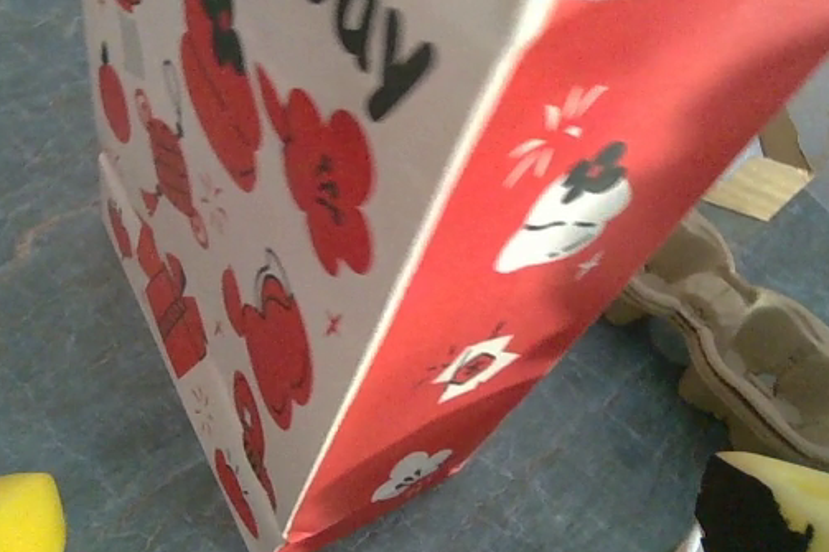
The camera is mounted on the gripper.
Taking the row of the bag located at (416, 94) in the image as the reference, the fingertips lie below it.
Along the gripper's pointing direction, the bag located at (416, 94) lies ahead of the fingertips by 1.1 inches.
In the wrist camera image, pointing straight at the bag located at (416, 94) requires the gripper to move up.
